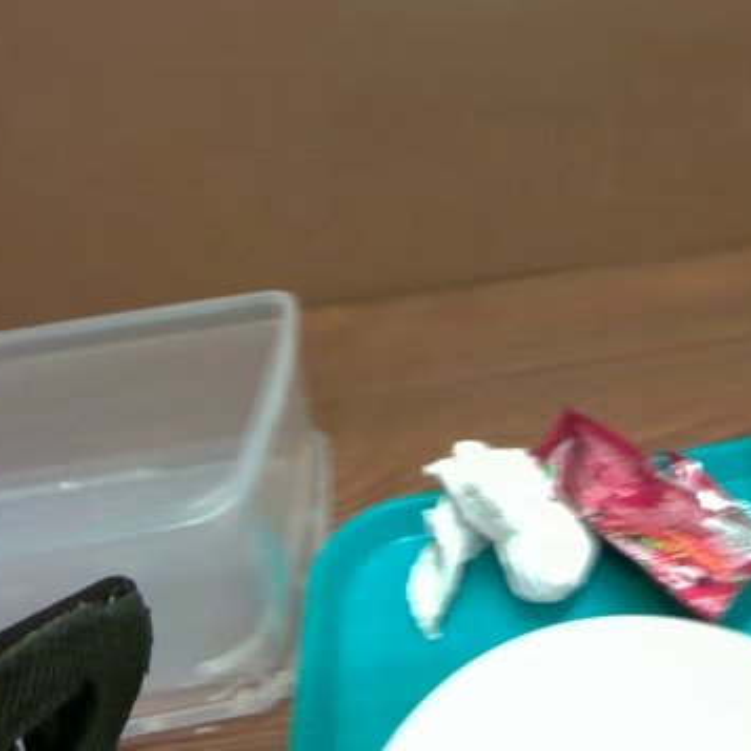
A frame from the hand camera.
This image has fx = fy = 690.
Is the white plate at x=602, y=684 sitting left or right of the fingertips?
right
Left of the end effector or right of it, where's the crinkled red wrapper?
right
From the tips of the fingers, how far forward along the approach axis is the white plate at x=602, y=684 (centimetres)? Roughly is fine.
10
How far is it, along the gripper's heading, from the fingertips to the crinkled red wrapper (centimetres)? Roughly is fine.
19
